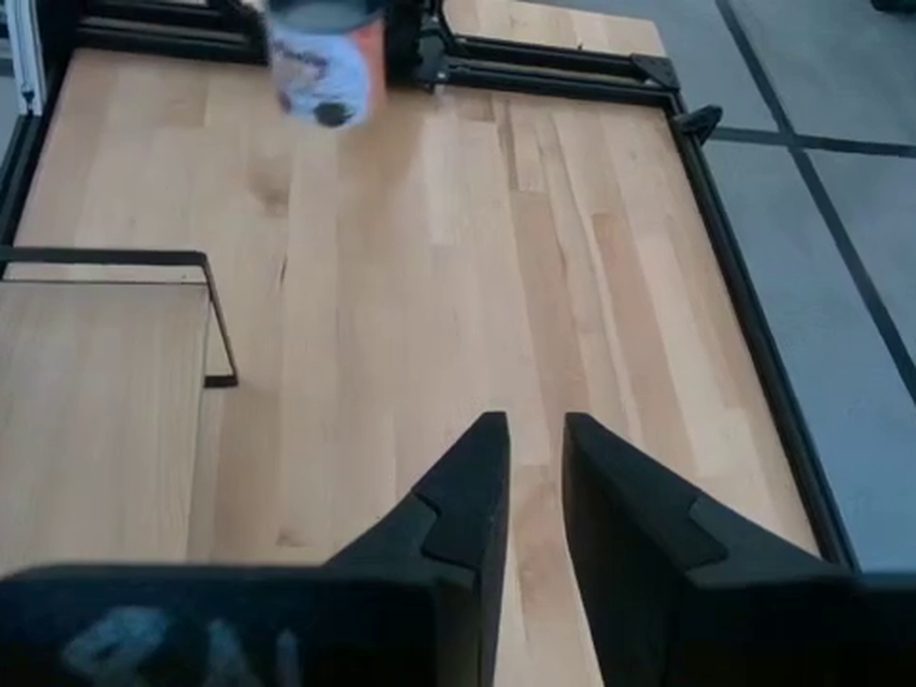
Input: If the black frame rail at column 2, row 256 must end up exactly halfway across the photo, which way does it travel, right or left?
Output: Right.
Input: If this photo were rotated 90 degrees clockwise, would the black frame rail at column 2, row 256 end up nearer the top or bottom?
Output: Top.
